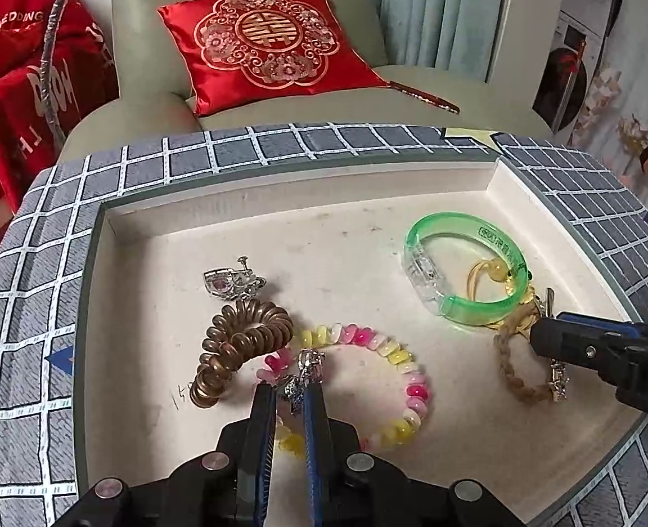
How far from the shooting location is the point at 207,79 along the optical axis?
594mm

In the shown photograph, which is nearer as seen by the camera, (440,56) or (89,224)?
(89,224)

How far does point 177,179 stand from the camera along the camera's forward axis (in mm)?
250

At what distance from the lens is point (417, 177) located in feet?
0.78

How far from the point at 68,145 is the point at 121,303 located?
41.9 cm

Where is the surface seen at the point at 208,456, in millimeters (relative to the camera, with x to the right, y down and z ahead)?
(-28, 47, 72)

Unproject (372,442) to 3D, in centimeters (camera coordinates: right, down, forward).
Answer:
(2.0, 6.8, 12.0)

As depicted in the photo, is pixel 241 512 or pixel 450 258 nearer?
pixel 241 512

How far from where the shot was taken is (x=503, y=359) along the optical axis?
6.10 inches

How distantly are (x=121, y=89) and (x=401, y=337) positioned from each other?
3.053 ft

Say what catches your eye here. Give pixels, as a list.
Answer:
- small silver charm (306,377)
- brown coil hair tie (238,347)

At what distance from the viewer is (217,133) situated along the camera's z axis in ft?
0.98

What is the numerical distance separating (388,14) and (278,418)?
127.7 centimetres

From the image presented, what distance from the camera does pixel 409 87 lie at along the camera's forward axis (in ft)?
2.31

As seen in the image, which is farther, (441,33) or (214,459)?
(441,33)

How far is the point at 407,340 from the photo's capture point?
0.16 meters

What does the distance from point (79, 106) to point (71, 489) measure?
1.07m

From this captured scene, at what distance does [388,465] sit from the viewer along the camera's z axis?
7.2 cm
